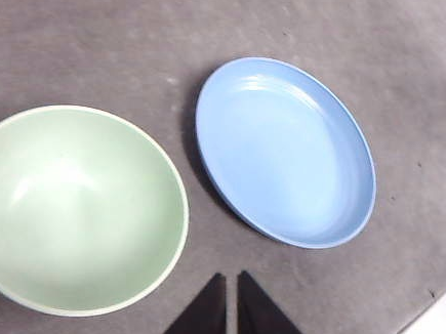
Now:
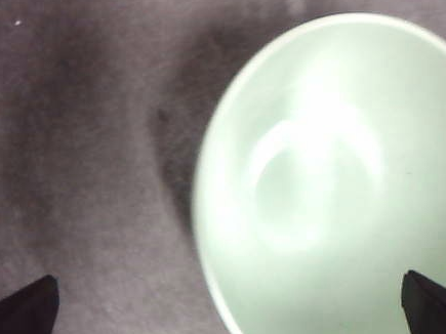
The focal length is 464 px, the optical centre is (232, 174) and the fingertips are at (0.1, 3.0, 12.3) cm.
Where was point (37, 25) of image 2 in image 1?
out of view
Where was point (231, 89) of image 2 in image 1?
out of view
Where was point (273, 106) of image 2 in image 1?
[15, 166]
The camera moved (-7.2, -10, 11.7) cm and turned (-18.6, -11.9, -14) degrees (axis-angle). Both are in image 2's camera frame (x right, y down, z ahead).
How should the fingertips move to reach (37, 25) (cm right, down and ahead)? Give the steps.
Match in image 1: out of view, so can't triangulate
Estimated depth ≈ 18.0 cm
Right of the camera = (x - centre x) × depth / focal length = (37 - 232) × 18.0 / 464 = -7.6 cm
Down from the camera = (y - centre y) × depth / focal length = (25 - 174) × 18.0 / 464 = -5.8 cm
Offset = (right, down, depth) - fingertips = (-7.6, -5.8, 18.0) - (0.1, 3.0, 12.3) = (-7.7, -8.8, 5.7) cm
Between the fingers? no
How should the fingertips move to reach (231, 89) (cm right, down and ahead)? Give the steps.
Match in image 1: out of view, so can't triangulate
Estimated depth ≈ 14.6 cm
Right of the camera = (x - centre x) × depth / focal length = (231 - 232) × 14.6 / 464 = 0.0 cm
Down from the camera = (y - centre y) × depth / focal length = (89 - 174) × 14.6 / 464 = -2.7 cm
Offset = (right, down, depth) - fingertips = (0.0, -2.7, 14.6) - (0.1, 3.0, 12.3) = (-0.1, -5.7, 2.3) cm
Between the fingers? no
